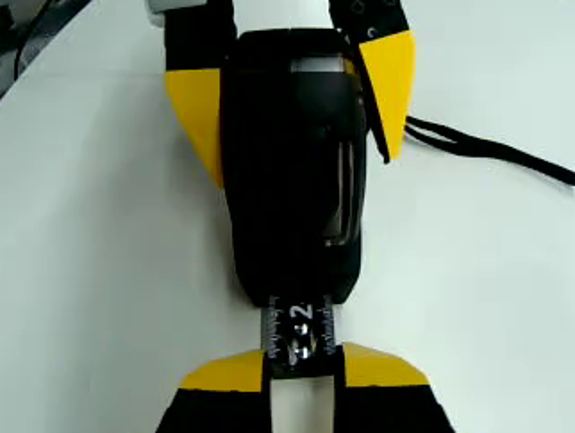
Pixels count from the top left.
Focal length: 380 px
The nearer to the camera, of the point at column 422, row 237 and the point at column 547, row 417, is the point at column 547, row 417.
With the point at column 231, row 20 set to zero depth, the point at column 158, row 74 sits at thirteen centimetres.
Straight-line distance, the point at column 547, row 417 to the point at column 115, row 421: sixteen centimetres.
